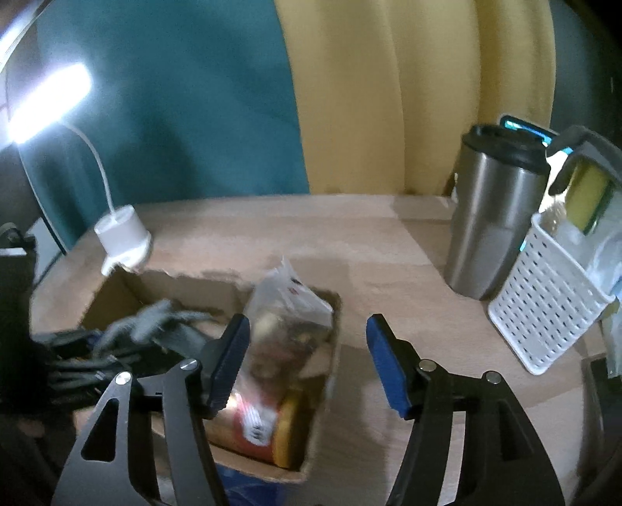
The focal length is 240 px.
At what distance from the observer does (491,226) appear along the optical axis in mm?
156

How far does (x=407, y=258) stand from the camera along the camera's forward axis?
0.272m

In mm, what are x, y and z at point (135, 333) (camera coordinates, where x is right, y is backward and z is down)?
(-153, -163, 69)

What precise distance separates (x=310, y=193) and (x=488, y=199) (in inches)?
12.26

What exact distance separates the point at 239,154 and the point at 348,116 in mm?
193

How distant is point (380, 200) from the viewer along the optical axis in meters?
0.378

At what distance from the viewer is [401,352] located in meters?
0.081

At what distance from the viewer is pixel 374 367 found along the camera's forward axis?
0.182 meters

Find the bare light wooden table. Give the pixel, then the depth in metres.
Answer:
(388,257), 0.279 metres

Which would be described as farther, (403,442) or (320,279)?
(320,279)

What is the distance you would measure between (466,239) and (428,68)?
0.251 metres

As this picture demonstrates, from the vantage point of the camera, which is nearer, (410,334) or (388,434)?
(388,434)

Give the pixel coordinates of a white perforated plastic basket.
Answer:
(544, 296)

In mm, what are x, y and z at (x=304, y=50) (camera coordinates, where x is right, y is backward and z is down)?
(-5, -229, -269)

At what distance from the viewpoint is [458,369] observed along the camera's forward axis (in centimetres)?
16.2

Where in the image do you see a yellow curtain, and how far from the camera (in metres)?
(381,97), 0.259 metres

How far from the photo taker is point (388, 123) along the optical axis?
28.7 centimetres

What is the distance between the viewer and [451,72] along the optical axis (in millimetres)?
231

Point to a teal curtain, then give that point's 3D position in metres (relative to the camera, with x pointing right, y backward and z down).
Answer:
(186, 97), at (-0.201, -0.294, -0.259)

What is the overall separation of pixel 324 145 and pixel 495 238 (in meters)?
0.273

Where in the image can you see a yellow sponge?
(587,194)

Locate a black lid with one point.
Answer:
(507,146)
